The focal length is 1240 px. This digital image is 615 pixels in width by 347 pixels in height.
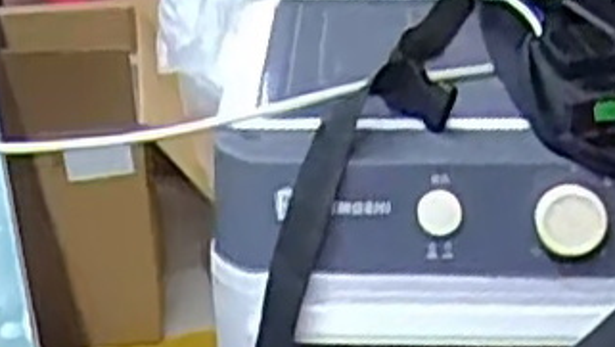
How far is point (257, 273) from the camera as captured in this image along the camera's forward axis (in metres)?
0.72

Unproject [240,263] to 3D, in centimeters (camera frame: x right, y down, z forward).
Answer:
(-3.9, 5.3, 72.1)

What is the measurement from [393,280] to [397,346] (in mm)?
44

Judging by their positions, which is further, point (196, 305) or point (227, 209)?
point (196, 305)

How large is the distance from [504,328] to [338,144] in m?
0.15

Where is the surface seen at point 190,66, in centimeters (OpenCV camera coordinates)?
(-15.9, -14.6, 168.4)

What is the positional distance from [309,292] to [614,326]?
356 millimetres

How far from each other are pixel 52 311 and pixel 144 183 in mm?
232

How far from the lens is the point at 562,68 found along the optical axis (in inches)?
27.27

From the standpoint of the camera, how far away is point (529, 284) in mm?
716

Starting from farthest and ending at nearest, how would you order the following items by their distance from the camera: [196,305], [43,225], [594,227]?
[196,305], [43,225], [594,227]

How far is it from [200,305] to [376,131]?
1.29 metres

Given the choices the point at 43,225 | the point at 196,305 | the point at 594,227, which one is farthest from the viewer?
the point at 196,305

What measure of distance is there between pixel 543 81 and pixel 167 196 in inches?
45.96

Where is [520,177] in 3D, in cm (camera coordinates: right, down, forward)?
(12.1, 0.2, 70.2)

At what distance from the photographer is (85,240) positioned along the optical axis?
68.98 inches

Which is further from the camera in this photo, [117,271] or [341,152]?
[117,271]

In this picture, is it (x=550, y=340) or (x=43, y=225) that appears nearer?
(x=550, y=340)

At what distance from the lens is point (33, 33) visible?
5.474 ft

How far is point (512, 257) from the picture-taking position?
0.71 metres

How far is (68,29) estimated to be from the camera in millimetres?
1661

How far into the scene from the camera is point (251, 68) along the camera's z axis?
3.576 feet

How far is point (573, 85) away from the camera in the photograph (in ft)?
2.28
